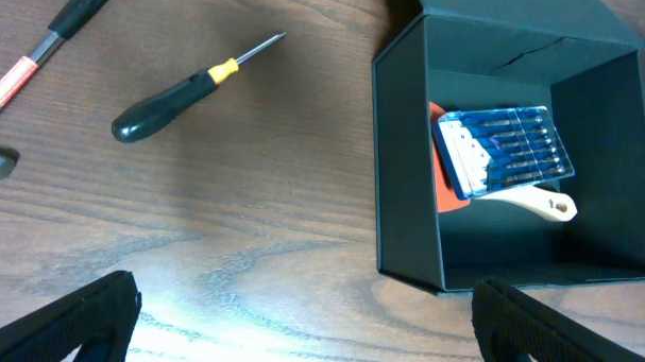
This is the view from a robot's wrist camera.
1. Is the hammer at (5, 87) closer to the image's right edge than to its left edge?
no
2. If the robot's rightward approach in the camera view was meant to end in line with the screwdriver at (148, 117), which error did it make, stopped short or overshot?
overshot
3. Is the hammer at (5, 87) lost if only the right half of the frame is kept?
yes
4. Stitching this image onto the right end of a panorama, would the screwdriver at (148, 117) sit nearer the stitch line than the far edge?
yes
